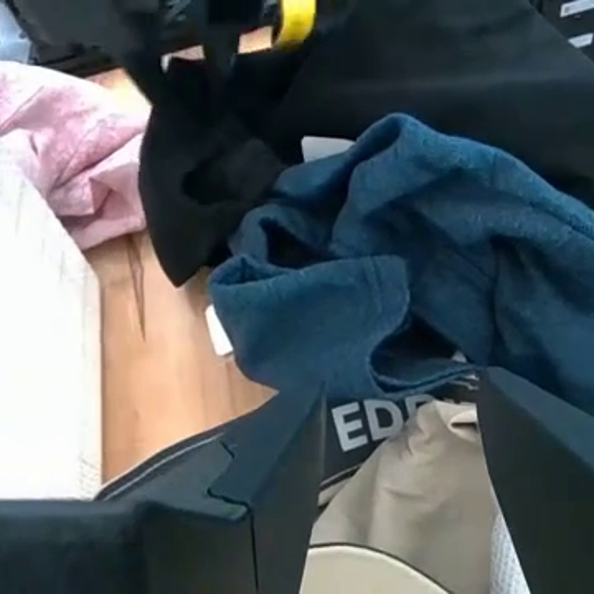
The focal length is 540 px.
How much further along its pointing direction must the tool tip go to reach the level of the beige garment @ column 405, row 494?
Roughly 3.0 inches ahead of the tips.

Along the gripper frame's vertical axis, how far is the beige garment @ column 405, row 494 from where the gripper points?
Go 3.4 inches down.

